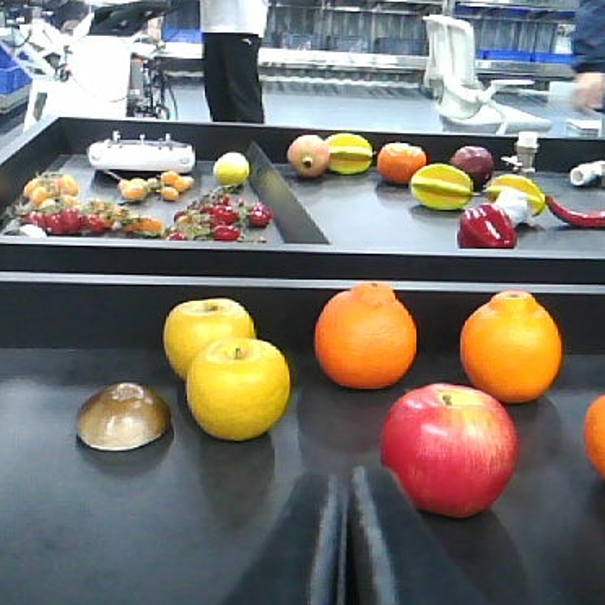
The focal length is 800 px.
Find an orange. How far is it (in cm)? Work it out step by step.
Pixel: (511, 345)
Opposite edges: (474, 312), (549, 387)
Size in pixels = √((549 − 474)² + (387 − 312)²) = 106 px
True size ≈ 9.6 cm
Distance from the camera = focal length × true size ÷ size in pixels = 800 × 9.6 ÷ 106 = 72.5 cm
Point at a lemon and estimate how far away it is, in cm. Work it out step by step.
Pixel: (239, 381)
Opposite edges: (186, 388), (290, 388)
Size in pixels = 290 − 186 = 104 px
True size ≈ 8.3 cm
Distance from the camera = focal length × true size ÷ size in pixels = 800 × 8.3 ÷ 104 = 63.8 cm
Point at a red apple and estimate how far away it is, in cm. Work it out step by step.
Pixel: (449, 435)
Opposite edges: (381, 450), (517, 450)
Size in pixels = 517 − 381 = 136 px
True size ≈ 9.5 cm
Distance from the camera = focal length × true size ÷ size in pixels = 800 × 9.5 ÷ 136 = 55.9 cm
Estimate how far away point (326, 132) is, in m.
1.583
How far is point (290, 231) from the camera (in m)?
1.174
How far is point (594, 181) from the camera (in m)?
1.575
